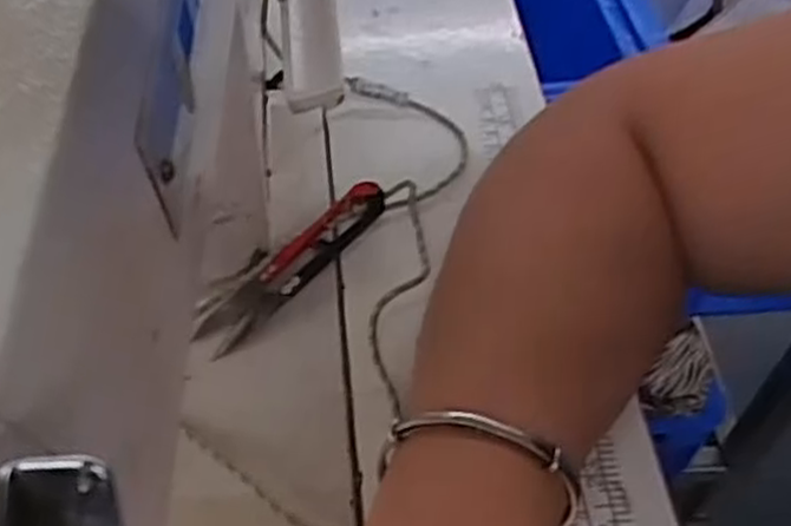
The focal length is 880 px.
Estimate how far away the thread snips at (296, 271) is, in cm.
38.0
